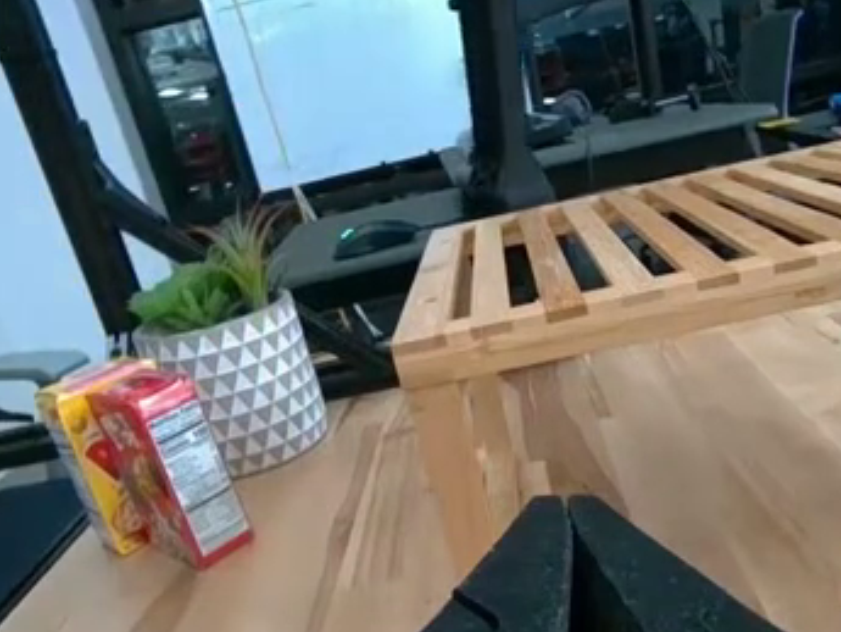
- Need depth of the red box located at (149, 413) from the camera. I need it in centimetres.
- approx. 48.3 centimetres
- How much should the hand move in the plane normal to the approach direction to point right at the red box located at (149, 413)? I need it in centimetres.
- left by 22.5 centimetres, down by 12.6 centimetres
